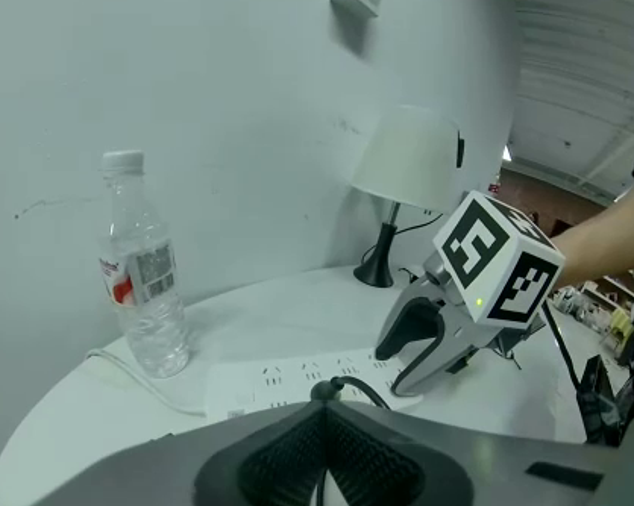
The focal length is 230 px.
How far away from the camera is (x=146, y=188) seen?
0.847 feet

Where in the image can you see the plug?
(329, 391)

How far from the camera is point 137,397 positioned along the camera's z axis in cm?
17.4

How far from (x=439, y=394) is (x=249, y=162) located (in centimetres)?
43.2

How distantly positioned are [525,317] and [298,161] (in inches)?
15.40

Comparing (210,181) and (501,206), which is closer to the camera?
(501,206)

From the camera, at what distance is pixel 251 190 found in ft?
1.197

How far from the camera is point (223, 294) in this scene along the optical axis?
38.3cm

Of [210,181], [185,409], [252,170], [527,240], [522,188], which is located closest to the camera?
[527,240]

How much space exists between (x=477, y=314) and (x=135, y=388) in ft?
1.079

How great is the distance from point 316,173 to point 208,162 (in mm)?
203

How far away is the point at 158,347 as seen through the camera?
189 millimetres

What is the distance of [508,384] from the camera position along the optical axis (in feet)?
0.847

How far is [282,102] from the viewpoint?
1.119 feet

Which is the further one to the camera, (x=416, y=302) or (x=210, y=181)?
(x=210, y=181)

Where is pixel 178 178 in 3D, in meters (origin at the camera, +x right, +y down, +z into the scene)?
(-0.185, -0.106, 0.283)

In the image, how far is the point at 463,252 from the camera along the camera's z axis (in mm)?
157

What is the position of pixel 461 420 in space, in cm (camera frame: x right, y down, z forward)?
(18.0, 19.9, 20.3)
